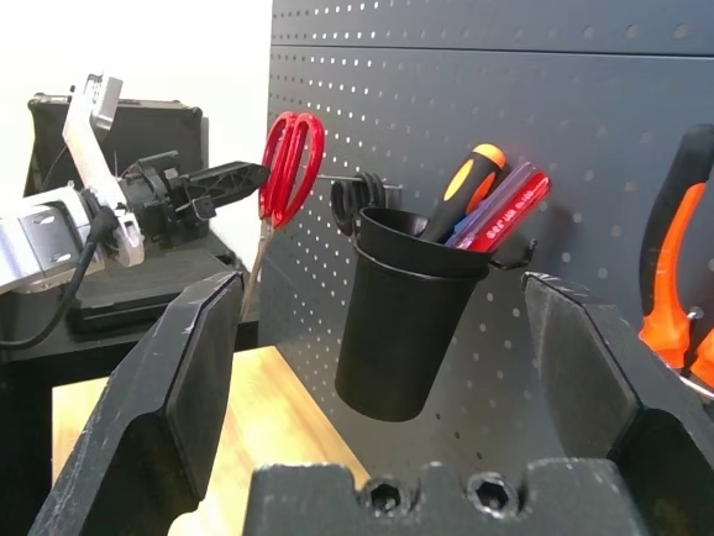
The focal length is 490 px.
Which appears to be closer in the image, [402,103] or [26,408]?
[402,103]

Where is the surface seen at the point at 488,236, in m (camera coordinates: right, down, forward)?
(0.074, -0.018, 0.275)

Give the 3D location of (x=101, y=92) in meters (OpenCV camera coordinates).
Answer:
(-0.160, -0.110, 0.299)

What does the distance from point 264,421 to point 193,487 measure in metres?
0.517

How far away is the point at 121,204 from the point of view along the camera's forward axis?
0.301m

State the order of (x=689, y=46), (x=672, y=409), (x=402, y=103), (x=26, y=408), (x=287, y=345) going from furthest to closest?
(x=26, y=408) → (x=287, y=345) → (x=402, y=103) → (x=689, y=46) → (x=672, y=409)

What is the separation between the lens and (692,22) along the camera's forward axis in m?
0.222

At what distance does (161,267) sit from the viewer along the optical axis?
1.070 metres

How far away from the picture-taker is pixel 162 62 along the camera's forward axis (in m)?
1.313

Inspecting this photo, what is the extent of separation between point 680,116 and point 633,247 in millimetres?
66

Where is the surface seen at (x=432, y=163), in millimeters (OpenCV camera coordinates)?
(60, -82, 383)

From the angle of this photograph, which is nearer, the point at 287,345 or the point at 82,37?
the point at 287,345

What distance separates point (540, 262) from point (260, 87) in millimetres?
1299

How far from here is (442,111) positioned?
367 millimetres

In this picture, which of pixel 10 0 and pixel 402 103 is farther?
pixel 10 0

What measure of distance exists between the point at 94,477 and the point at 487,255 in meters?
0.233

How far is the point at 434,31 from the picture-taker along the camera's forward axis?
0.368 meters

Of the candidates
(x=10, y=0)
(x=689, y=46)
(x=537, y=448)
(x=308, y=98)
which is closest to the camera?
(x=689, y=46)

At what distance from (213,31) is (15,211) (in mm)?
1237

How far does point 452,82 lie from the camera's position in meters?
0.355

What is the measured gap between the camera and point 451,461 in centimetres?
40.0

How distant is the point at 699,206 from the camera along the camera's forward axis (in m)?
0.226

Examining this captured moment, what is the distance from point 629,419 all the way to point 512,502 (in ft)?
0.105
